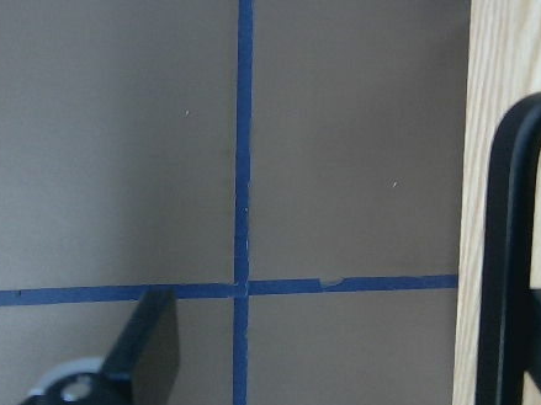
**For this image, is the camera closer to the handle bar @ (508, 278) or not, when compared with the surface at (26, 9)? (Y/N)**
Y.

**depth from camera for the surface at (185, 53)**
About 36.5 centimetres.

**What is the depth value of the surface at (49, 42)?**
Its depth is about 35.5 centimetres.

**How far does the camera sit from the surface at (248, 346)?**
About 39.7 centimetres.

